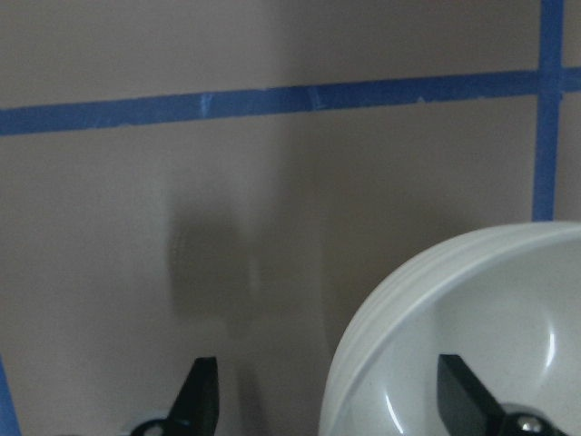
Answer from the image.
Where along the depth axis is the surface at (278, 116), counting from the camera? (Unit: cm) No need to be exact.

17 cm

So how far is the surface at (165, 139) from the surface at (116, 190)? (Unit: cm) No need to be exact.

3 cm

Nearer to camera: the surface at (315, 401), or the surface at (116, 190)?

The surface at (116, 190)

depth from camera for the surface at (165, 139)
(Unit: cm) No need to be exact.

16 cm

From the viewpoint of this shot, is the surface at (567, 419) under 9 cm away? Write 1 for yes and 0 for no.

0

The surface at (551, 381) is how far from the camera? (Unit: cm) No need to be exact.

19 cm

